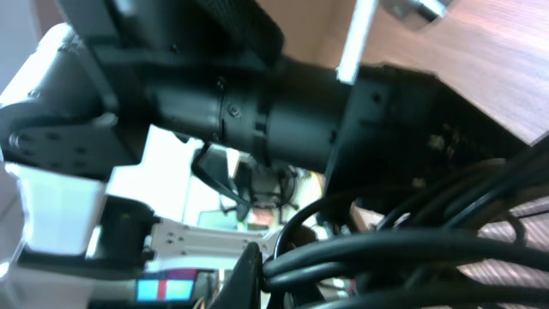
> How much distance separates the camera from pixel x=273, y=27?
roughly 0.128 meters
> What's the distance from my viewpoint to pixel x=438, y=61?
roughly 0.397 meters
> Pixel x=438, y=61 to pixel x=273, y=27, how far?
roughly 0.369 meters
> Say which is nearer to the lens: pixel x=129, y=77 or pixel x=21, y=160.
pixel x=129, y=77
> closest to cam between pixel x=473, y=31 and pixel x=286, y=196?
pixel x=473, y=31
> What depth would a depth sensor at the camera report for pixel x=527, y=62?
roughly 0.291 meters
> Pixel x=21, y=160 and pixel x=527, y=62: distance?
roughly 0.446 meters
